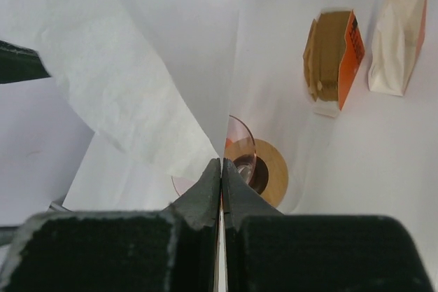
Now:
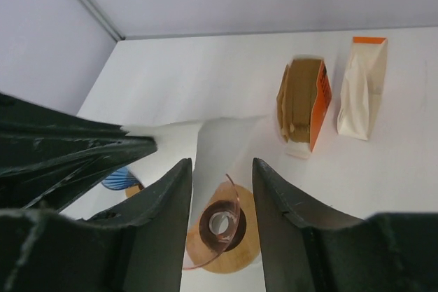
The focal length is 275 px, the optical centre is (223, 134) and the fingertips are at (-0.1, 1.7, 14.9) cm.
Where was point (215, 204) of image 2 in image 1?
[239, 158]
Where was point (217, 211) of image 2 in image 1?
[242, 164]
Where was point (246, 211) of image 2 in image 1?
[268, 164]
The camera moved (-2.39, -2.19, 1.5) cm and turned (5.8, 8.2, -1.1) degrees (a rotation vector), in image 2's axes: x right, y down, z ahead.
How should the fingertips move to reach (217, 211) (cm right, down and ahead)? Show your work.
Same point in image 1: (242, 164)
Lens distortion: small
Without the rotation = (242, 164) rotated by (-5.8, -8.2, 1.1) degrees = (202, 193)
Shift in y = 193 - 211 = -18 px
Pixels from centre = 193 - 134 = 59 px
Depth = (focal length * move down - pixels from centre * move ahead) / shift = (275 * (-2.19) - 59 * 1.5) / (-18) = (-602.25 - 88.5) / (-18) = -690.75 / (-18) = 38.4 cm
Right of the camera ~ -0.8 cm
Down from the camera ~ 10.9 cm
From the fingertips = (right, down, depth) - fingertips = (-0.8, 10.9, 38.4) - (-0.1, 1.7, 14.9) = (-0.7, 9.2, 23.5) cm
If I closed now, would that point be between the fingertips? no
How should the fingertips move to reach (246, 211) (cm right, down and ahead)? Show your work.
Same point in image 1: (268, 164)
Lens distortion: small
Without the rotation = (268, 164) rotated by (-5.8, -8.2, 1.1) degrees = (228, 193)
Shift in x = 228 - 246 = -18 px
Pixels from centre = 228 - 223 = 5 px
Depth = (focal length * move right - pixels from centre * move ahead) / shift = (275 * (-2.39) - 5 * 1.5) / (-18) = (-657.25 - 7.5) / (-18) = -664.75 / (-18) = 36.9 cm
Right of the camera = (x - centre x) * depth / focal length = (246 - 223) * 36.9 / 275 = 3.1 cm
Down from the camera = (y - centre y) * depth / focal length = (211 - 134) * 36.9 / 275 = 10.3 cm
From the fingertips = (right, down, depth) - fingertips = (3.1, 10.3, 36.9) - (-0.1, 1.7, 14.9) = (3.2, 8.6, 22.0) cm
If I closed now, would that point be between the fingertips? no
